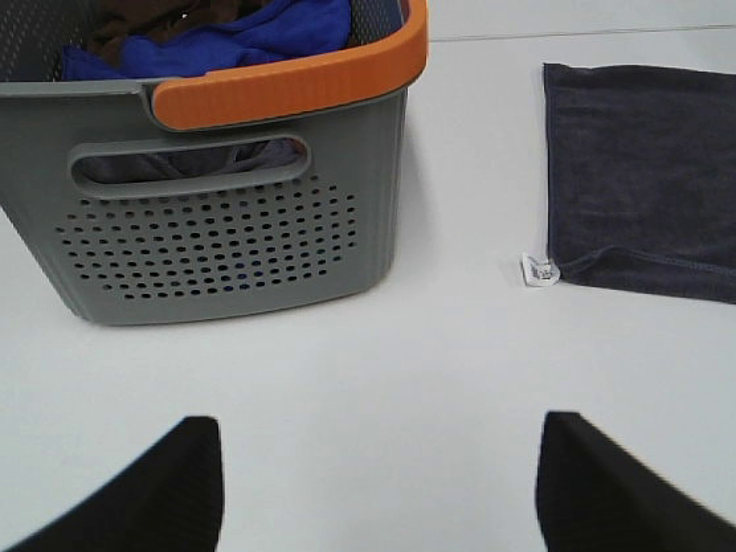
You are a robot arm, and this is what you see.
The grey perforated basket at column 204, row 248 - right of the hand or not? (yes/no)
No
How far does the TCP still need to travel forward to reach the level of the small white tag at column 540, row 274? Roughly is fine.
About 0.35 m, forward only.
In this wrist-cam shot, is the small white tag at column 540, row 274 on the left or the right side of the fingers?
Pretty sure it's right.
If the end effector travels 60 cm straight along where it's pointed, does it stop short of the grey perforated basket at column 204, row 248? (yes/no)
No
